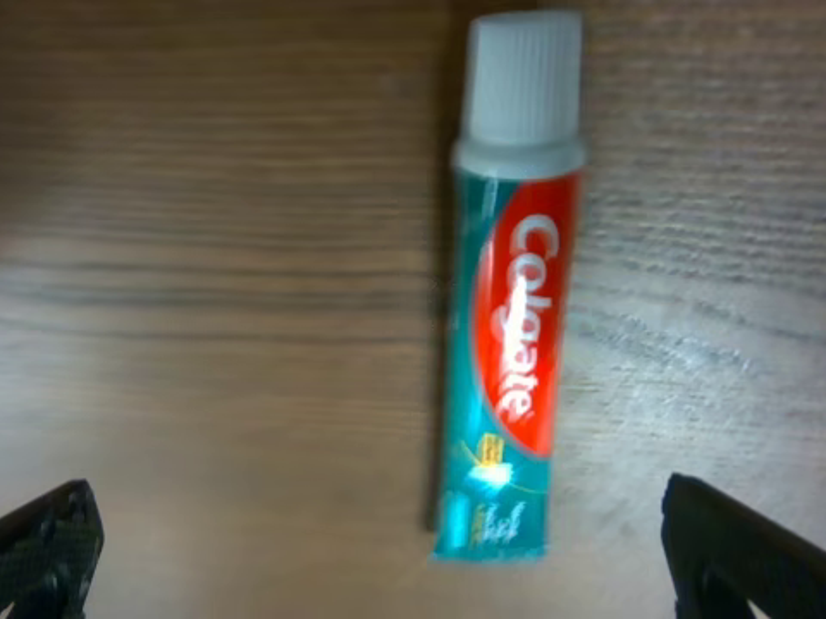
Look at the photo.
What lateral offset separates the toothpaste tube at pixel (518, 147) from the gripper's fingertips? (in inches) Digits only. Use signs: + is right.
+1.0
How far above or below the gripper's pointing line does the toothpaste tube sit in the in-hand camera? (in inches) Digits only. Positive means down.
-2.2
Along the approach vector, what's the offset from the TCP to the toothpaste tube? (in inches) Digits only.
0.9
